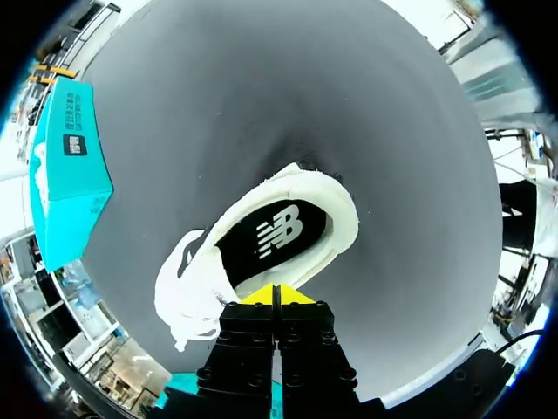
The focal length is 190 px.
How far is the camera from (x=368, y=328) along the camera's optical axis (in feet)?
0.767

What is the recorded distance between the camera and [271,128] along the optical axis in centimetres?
19.5

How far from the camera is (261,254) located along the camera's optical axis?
177mm

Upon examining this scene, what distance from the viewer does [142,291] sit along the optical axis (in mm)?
255

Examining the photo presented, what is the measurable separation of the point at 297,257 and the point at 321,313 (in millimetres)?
96

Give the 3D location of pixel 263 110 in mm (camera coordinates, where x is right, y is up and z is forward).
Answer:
(-16, 121, 192)

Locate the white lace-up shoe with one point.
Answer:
[261,239]

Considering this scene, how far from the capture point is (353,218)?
116mm

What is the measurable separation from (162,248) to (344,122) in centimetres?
29.8

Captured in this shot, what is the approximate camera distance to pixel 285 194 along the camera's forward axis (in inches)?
4.77

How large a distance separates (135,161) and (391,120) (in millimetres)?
366

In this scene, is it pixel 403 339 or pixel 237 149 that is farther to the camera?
pixel 403 339

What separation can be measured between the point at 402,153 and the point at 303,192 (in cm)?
17.2

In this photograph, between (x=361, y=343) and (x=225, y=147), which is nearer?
(x=225, y=147)

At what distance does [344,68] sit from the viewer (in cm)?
17.3

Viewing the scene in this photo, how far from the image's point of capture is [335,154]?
195 mm

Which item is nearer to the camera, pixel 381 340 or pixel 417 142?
pixel 417 142

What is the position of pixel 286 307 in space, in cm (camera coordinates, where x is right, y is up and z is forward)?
(0.4, -4.4, 7.9)
